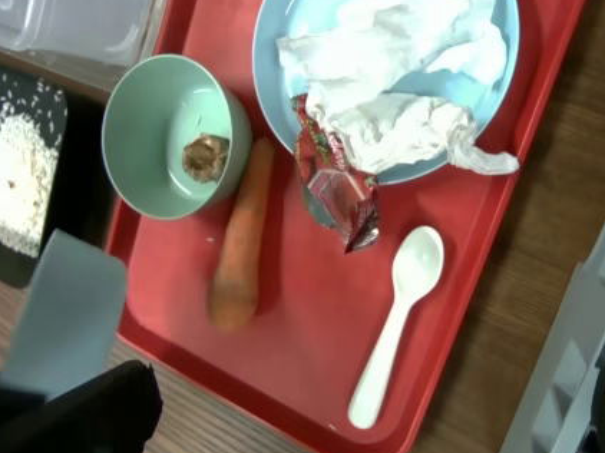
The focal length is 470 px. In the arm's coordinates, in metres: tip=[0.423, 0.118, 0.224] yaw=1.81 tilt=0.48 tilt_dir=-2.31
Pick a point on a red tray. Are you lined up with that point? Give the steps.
Red tray: at (283, 367)
Spot straight below the gripper: (467, 258)
Gap right in the image ≈ -0.143 m
Gap up in the image ≈ -0.095 m
Image right, in the arm's axes = (cos(yaw), sin(yaw)) = (cos(1.81), sin(1.81)) = (-0.237, 0.972)
Image up, in the arm's axes = (-sin(yaw), cos(yaw)) = (-0.972, -0.237)
Move = gap right * image right + gap up * image up = -0.143 * (-0.237, 0.972) + (-0.095) * (-0.972, -0.237) = (0.126, -0.116) m
New position = tip + move = (0.423, 0.118) + (0.126, -0.116) = (0.549, 0.002) m
Length of the move = sqrt(0.126^2 + (-0.116)^2) = 0.171 m
Lined up (within 0.02 m)? 0.171 >= 0.02, so no
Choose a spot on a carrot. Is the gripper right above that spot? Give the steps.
Carrot: at (235, 283)
Spot straight below the gripper: (467, 258)
Gap right in the image ≈ -0.163 m
Gap up in the image ≈ -0.023 m
Image right, in the arm's axes = (cos(yaw), sin(yaw)) = (cos(1.81), sin(1.81)) = (-0.237, 0.972)
Image up, in the arm's axes = (-sin(yaw), cos(yaw)) = (-0.972, -0.237)
Move = gap right * image right + gap up * image up = -0.163 * (-0.237, 0.972) + (-0.023) * (-0.972, -0.237) = (0.061, -0.153) m
New position = tip + move = (0.423, 0.118) + (0.061, -0.153) = (0.484, -0.035) m
Length of the move = sqrt(0.061^2 + (-0.153)^2) = 0.165 m
Lined up (within 0.02 m)? 0.165 >= 0.02, so no
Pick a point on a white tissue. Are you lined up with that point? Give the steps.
White tissue: at (413, 27)
Spot straight below the gripper: (467, 258)
Gap right in the image ≈ -0.030 m
Gap up in the image ≈ 0.141 m
Image right, in the arm's axes = (cos(yaw), sin(yaw)) = (cos(1.81), sin(1.81)) = (-0.237, 0.972)
Image up, in the arm's axes = (-sin(yaw), cos(yaw)) = (-0.972, -0.237)
Move = gap right * image right + gap up * image up = -0.030 * (-0.237, 0.972) + 0.141 * (-0.972, -0.237) = (-0.130, -0.063) m
New position = tip + move = (0.423, 0.118) + (-0.130, -0.063) = (0.293, 0.055) m
Length of the move = sqrt((-0.130)^2 + (-0.063)^2) = 0.144 m
Lined up (within 0.02 m)? 0.144 >= 0.02, so no
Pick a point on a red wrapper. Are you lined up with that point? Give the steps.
Red wrapper: at (340, 195)
Spot straight below the gripper: (467, 258)
Gap right in the image ≈ -0.080 m
Gap up in the image ≈ 0.040 m
Image right, in the arm's axes = (cos(yaw), sin(yaw)) = (cos(1.81), sin(1.81)) = (-0.237, 0.972)
Image up, in the arm's axes = (-sin(yaw), cos(yaw)) = (-0.972, -0.237)
Move = gap right * image right + gap up * image up = -0.080 * (-0.237, 0.972) + 0.040 * (-0.972, -0.237) = (-0.020, -0.087) m
New position = tip + move = (0.423, 0.118) + (-0.020, -0.087) = (0.403, 0.031) m
Length of the move = sqrt((-0.020)^2 + (-0.087)^2) = 0.089 m
Lined up (within 0.02 m)? 0.089 >= 0.02, so no
